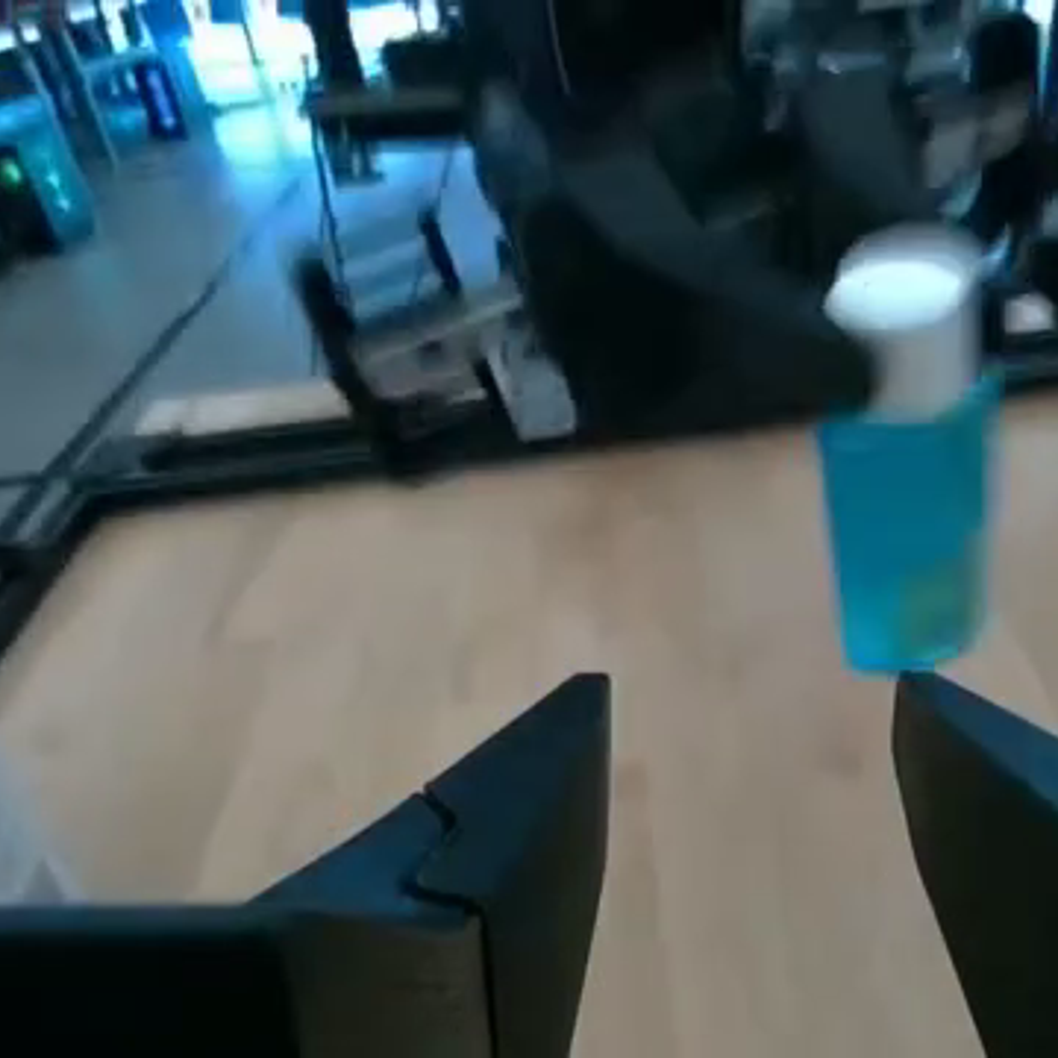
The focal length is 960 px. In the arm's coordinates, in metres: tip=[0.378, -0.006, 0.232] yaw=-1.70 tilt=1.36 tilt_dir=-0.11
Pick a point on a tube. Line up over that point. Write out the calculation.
Tube: at (915, 504)
Where the gripper would land: below the picture
Gap right in the picture ≈ 0.035 m
Gap up in the picture ≈ 0.069 m
Picture right, in the arm's axes = (cos(yaw), sin(yaw)) = (cos(-1.70), sin(-1.70)) = (-0.129, -0.992)
Picture up, in the arm's axes = (-sin(yaw), cos(yaw)) = (0.992, -0.129)
Move = gap right * picture right + gap up * picture up = 0.035 * (-0.129, -0.992) + 0.069 * (0.992, -0.129) = (0.064, -0.044) m
New position = tip + move = (0.378, -0.006) + (0.064, -0.044) = (0.442, -0.050) m
Distance to move = sqrt(0.064^2 + (-0.044)^2) = 0.078 m
Lined up already (within 0.02 m)? 0.078 >= 0.02, so no
